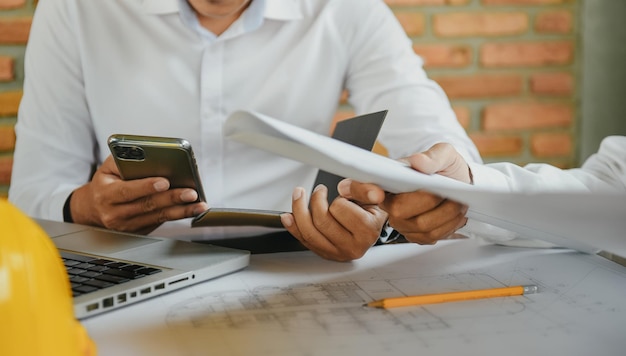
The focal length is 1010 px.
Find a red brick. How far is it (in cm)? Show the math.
Position in the image: (480, 24)
Opposite edges: (433, 25), (527, 23)
Size in the image = sqrt((527 - 433)**2 + (25 - 23)**2) = 94 px
Actual size ~ 19.1 cm
Depth = focal length * actual size / size in the image = 1010 * 19.1 / 94 = 205.2 cm
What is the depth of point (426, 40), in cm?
203.3
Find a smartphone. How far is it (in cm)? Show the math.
Position in the image: (156, 160)
Opposite edges: (107, 142), (199, 175)
Size in the image = sqrt((199 - 107)**2 + (175 - 142)**2) = 98 px
Actual size ~ 10.9 cm
Depth = focal length * actual size / size in the image = 1010 * 10.9 / 98 = 112.3 cm
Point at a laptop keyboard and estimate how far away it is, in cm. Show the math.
Position in the image: (100, 272)
Opposite edges: (67, 272), (160, 271)
Size in the image = sqrt((160 - 67)**2 + (272 - 271)**2) = 93 px
Actual size ~ 9.2 cm
Depth = focal length * actual size / size in the image = 1010 * 9.2 / 93 = 99.9 cm
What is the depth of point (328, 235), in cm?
109.4
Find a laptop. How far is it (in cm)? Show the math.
Position in the image: (133, 265)
Opposite edges: (63, 261), (247, 265)
Size in the image = sqrt((247 - 63)**2 + (265 - 261)**2) = 184 px
Actual size ~ 18.8 cm
Depth = focal length * actual size / size in the image = 1010 * 18.8 / 184 = 103.2 cm
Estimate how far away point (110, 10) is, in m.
1.56
